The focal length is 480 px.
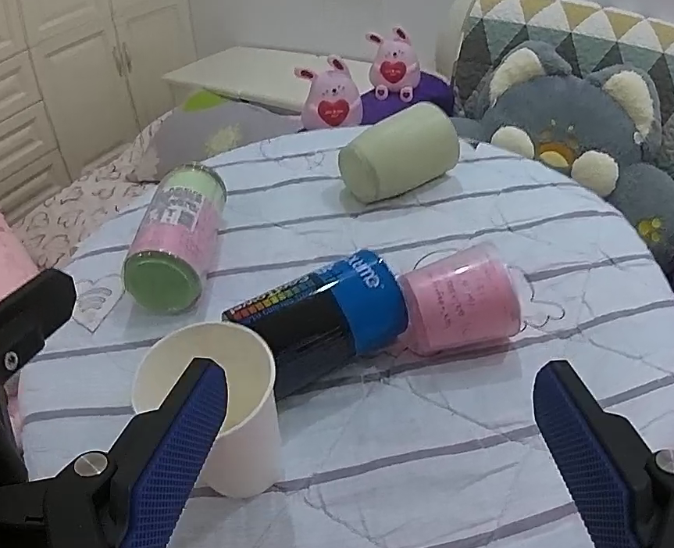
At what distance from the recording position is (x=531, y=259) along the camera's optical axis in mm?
373

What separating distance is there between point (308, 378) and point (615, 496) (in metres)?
0.23

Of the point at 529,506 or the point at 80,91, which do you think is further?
the point at 80,91

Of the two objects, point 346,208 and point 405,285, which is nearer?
point 405,285

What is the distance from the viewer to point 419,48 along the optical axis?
1.32m

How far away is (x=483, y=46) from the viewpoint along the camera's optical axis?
3.214 feet

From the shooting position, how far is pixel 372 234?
42.0cm

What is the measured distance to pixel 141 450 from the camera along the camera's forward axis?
0.270ft

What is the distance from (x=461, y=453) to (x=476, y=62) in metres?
0.98

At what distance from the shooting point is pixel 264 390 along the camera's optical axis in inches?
8.78

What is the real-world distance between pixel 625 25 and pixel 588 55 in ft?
0.44

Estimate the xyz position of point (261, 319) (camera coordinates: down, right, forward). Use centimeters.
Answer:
(2.6, -4.4, 27.6)

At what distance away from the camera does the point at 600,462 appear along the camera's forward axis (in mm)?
77

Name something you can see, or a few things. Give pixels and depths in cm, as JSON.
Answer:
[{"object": "canister", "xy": [321, 324], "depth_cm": 28.1}, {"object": "paper cup", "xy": [247, 456], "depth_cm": 21.7}]

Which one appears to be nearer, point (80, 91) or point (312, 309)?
point (312, 309)

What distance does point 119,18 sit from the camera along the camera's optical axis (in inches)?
63.80

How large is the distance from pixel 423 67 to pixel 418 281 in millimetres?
1249

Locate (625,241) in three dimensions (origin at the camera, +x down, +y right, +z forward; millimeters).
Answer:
(-27, 261, 381)
